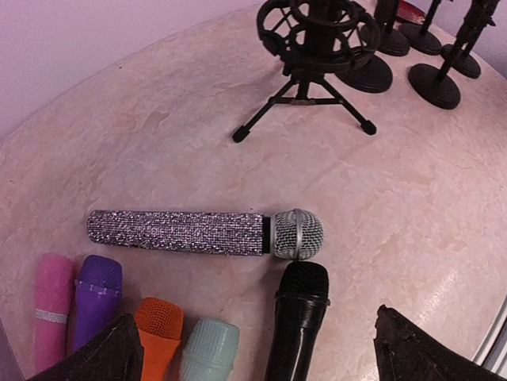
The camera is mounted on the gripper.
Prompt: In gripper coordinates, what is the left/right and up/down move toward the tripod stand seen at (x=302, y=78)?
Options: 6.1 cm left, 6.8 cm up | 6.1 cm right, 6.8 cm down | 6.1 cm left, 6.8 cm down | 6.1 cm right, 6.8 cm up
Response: 6.1 cm right, 6.8 cm up

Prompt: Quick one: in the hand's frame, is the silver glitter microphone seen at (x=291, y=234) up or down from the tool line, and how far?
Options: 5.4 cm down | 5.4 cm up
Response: 5.4 cm down

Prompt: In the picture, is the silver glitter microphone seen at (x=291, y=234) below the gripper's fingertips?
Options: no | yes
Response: no

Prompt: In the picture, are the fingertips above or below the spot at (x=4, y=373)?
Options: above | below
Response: above

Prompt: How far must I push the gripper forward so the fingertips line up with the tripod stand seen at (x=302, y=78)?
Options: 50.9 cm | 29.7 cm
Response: 29.7 cm

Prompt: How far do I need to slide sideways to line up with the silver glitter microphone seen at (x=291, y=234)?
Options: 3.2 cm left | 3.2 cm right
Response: 3.2 cm right

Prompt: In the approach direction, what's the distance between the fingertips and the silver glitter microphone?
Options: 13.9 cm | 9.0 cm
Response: 13.9 cm

